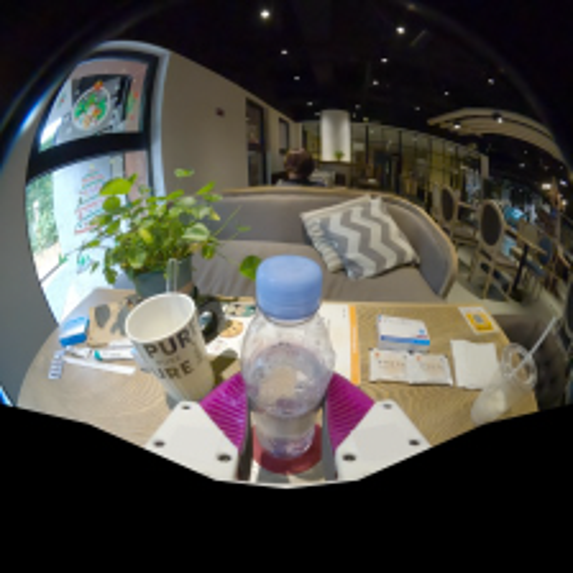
<question>By what amount is the surface at column 180, row 144 deeper than the pale blue cap at column 290, row 287 in centimeters? Leave out the unit.</question>
<answer>140.9</answer>
<question>From the camera's viewpoint, is the surface at column 344, row 239 closer in than the surface at column 152, row 188? Write 1 for yes and 0 for no.</question>
<answer>1</answer>
<question>More than 50cm between the camera and the surface at column 338, row 267? Write 1 for yes and 0 for no.</question>
<answer>1</answer>
<question>Need the closer of the surface at column 177, row 305 and the surface at column 418, row 208 to the camera.</question>
<answer>surface at column 177, row 305</answer>
<question>What is the true 3D distance from the surface at column 344, row 239 to the pale blue cap at column 290, row 287 in centimeters? Leave out the unit.</question>
<answer>101.1</answer>
